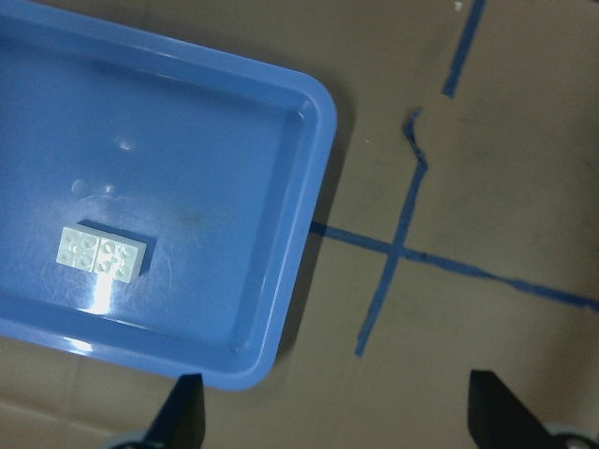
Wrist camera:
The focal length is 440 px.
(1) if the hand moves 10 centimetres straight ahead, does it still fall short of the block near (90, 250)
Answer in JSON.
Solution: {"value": true}
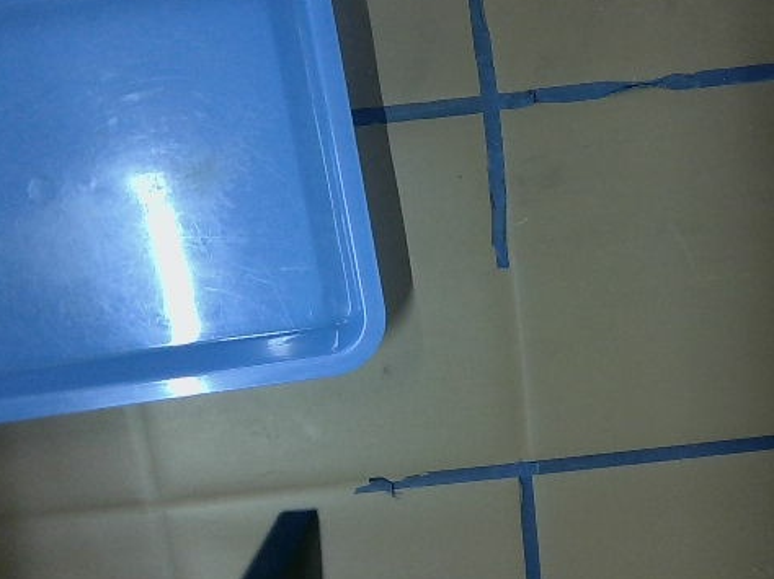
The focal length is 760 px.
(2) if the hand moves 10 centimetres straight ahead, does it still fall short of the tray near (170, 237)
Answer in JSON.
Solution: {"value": true}
